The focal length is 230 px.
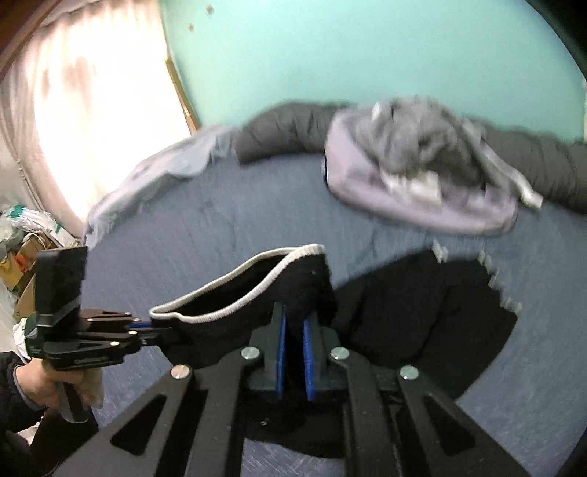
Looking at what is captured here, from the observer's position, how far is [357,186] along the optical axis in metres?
0.479

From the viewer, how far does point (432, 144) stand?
378mm

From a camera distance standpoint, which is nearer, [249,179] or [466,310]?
[466,310]

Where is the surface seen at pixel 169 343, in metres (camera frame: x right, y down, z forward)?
(-0.119, 0.085, 0.184)

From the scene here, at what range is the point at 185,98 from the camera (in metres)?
1.475

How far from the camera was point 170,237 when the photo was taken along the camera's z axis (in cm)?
62.4

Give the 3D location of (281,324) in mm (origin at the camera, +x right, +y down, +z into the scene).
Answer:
(-5, 32, 103)

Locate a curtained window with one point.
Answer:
(92, 110)

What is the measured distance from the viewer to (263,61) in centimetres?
96.4

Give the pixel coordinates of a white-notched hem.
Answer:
[492,279]

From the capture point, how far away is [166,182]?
0.945m

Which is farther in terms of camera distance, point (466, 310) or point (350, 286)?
point (350, 286)

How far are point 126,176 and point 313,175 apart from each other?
117.3 centimetres

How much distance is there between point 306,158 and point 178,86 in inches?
63.32

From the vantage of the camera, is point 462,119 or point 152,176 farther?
point 152,176

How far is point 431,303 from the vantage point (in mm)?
258

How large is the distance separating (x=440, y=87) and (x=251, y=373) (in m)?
1.128

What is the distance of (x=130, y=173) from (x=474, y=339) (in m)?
1.674

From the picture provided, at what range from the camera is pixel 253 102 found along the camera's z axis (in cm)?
121.6
